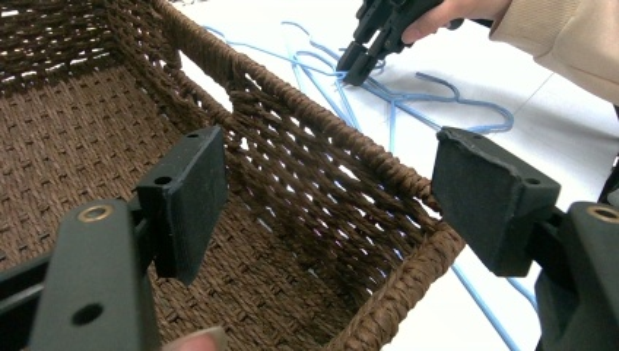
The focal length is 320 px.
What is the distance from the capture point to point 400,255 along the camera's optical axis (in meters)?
0.144

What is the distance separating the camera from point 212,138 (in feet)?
0.327

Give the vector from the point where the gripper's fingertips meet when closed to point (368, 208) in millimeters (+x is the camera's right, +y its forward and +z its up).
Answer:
(23, 39, -20)

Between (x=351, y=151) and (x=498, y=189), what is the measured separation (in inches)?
2.69

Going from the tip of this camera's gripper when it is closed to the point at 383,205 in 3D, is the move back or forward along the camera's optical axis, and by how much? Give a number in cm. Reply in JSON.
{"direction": "forward", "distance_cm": 3.2}

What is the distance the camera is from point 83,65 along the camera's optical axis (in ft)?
1.075

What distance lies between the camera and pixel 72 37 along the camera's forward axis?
0.311 meters

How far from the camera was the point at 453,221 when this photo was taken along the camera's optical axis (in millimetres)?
100

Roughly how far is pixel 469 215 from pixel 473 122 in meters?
0.311

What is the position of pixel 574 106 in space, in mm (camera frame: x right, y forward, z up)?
(341, 405, 90)

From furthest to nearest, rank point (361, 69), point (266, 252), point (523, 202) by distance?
point (361, 69) > point (266, 252) > point (523, 202)

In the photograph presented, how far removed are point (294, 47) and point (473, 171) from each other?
1.243 feet

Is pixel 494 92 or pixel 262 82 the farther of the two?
pixel 494 92

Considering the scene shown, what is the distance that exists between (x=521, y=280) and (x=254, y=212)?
20.4cm

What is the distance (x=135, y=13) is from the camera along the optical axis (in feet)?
0.850

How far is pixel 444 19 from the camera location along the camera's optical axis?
304 mm

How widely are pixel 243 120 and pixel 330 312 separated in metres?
0.132

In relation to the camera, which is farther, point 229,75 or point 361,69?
point 361,69

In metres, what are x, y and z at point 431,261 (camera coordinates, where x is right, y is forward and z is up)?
(0.038, 0.098, -0.027)

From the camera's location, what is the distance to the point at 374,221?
0.149 m

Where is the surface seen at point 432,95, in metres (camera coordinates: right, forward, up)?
(0.150, 0.384, 0.097)

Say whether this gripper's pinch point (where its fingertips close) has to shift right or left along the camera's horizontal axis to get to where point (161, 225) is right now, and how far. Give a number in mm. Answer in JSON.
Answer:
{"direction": "left", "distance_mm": 40}

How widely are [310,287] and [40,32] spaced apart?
0.335 m

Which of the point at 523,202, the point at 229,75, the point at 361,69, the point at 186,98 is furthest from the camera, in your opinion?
the point at 361,69

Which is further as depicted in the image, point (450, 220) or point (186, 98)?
point (186, 98)

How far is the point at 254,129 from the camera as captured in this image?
0.196m

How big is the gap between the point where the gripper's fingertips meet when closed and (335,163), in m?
0.046
